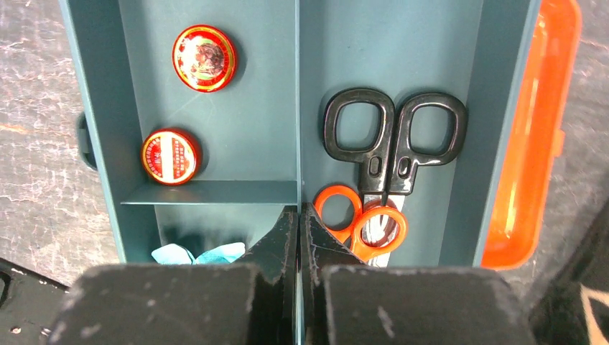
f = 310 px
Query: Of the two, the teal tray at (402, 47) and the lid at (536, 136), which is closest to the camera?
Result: teal tray
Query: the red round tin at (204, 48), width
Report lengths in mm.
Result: 25
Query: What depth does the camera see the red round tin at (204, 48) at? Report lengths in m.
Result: 0.121
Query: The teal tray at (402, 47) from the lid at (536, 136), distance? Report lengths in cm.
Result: 19.9
